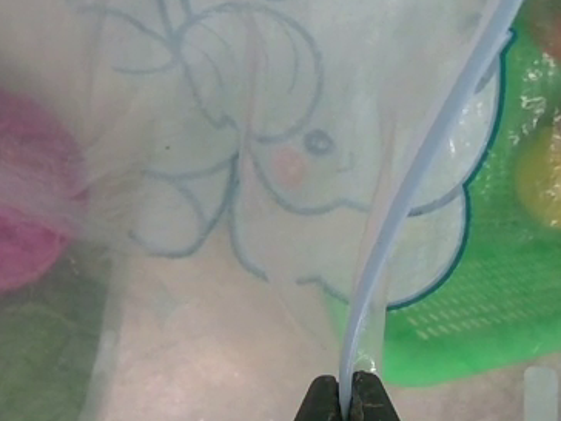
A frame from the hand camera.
spatial distance the spot at <293, 125> to the spot at <361, 215> (centimetres) = 6.3
the spot at <361, 215> range from camera (centimetres) = 33.9
camera-to-spot at <68, 182> distance (centimetres) = 29.5
the spot at <396, 380> depth value (centimetres) = 28.0
depth of the spot at <276, 11> (centimetres) = 32.6
the spot at <171, 17> z distance from camera (centimetres) = 30.6
